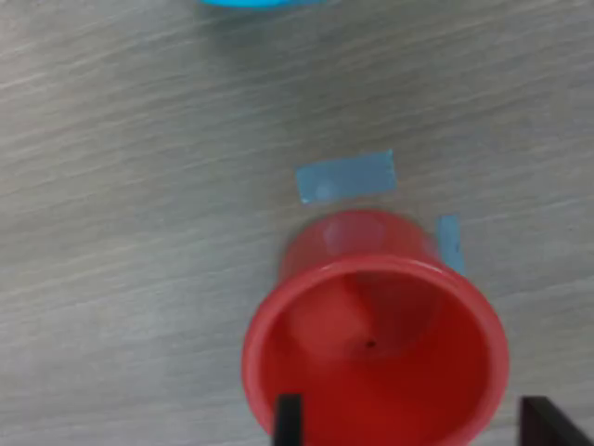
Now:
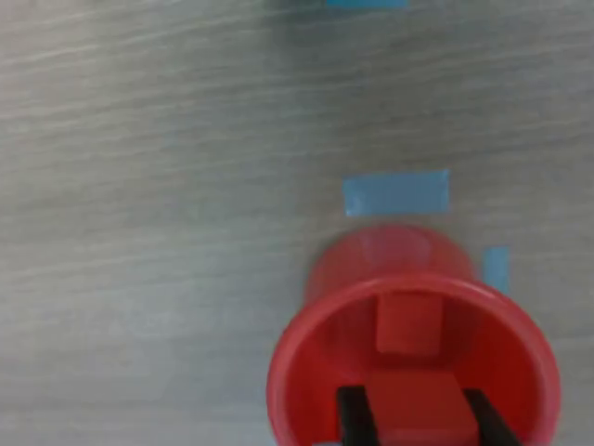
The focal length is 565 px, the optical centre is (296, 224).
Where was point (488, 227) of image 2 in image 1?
[437, 198]
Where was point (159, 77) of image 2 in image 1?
[108, 95]
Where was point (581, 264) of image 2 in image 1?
[528, 222]
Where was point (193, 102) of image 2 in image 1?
[144, 115]
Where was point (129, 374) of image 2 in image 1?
[123, 377]
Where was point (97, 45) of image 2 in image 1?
[46, 73]
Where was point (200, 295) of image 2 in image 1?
[178, 295]
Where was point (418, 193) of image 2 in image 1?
[367, 175]
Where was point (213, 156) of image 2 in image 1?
[171, 163]
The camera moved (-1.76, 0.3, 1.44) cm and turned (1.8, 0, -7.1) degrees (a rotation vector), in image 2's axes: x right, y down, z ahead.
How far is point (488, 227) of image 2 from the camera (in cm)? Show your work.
Same point in image 1: (437, 198)
Lens distortion: small
Corrected for the turn = (437, 198) rotated by (-1.8, 0, 7.1) degrees = (438, 233)
Disparity in x = 438 - 488 = -50 px
Pixels from centre = 438 - 296 = 142 px
Depth = (focal length * move right - pixels from centre * move ahead) / disparity = (565 * (-1.76) - 142 * 1.44) / (-50) = (-994.4 - 204.48) / (-50) = -1198.88 / (-50) = 24.0 cm
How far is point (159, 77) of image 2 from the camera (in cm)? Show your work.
Same point in image 1: (108, 95)
Lens distortion: small
Corrected for the turn = (108, 95) rotated by (-1.8, 0, 7.1) degrees = (126, 91)
Disparity in x = 126 - 159 = -33 px
Pixels from centre = 126 - 296 = -170 px
Depth = (focal length * move right - pixels from centre * move ahead) / disparity = (565 * (-1.76) - (-170) * 1.44) / (-33) = (-994.4 - (-244.8)) / (-33) = -749.6 / (-33) = 22.7 cm
